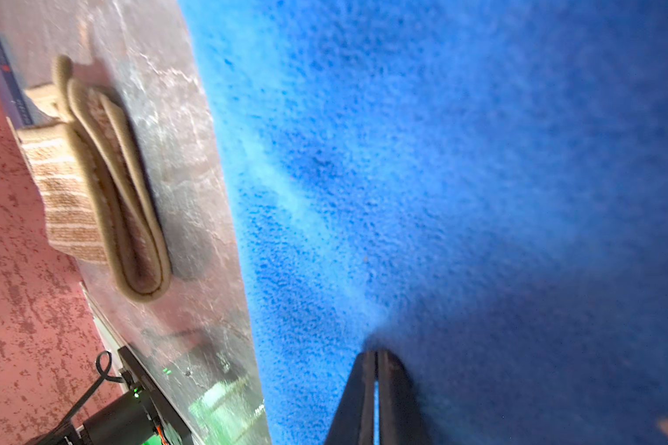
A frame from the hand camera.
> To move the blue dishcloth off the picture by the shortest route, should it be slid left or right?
right
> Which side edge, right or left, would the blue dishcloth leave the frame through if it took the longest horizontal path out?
left
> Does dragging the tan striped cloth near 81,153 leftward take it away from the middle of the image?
yes
